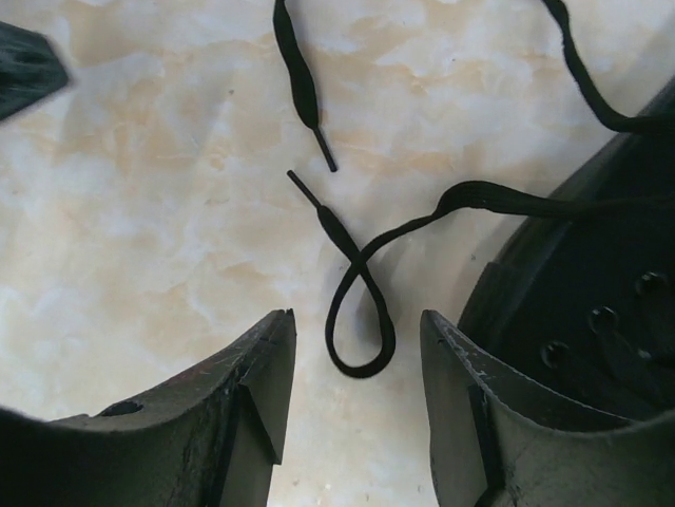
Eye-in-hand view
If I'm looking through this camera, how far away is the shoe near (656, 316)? Somewhere near 11.6 cm.
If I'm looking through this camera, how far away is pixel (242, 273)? Somewhere near 19.4 cm.
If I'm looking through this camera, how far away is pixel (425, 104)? Somewhere near 17.1 cm.
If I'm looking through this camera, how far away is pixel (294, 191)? Somewhere near 18.6 cm.
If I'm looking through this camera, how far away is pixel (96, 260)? Somewhere near 21.1 cm.
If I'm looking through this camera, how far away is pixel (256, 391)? Somewhere near 9.7 cm.
